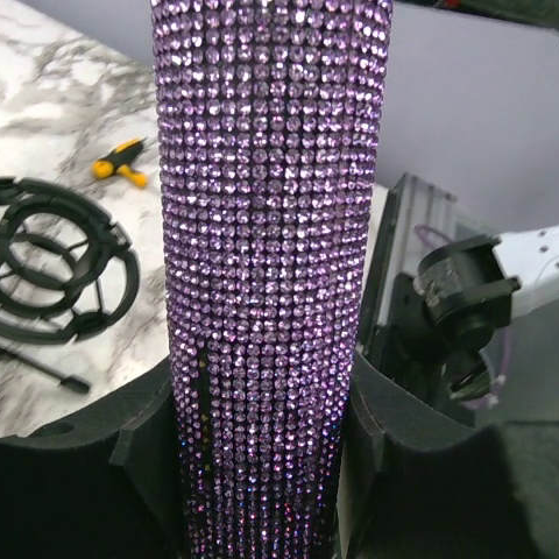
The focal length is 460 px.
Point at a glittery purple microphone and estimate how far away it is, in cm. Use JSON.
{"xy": [269, 86], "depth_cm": 6.6}
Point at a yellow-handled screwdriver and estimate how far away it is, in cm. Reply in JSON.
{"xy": [117, 163], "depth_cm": 50.0}
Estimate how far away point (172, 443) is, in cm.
9.0
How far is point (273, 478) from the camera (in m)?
0.086
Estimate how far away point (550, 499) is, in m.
0.030
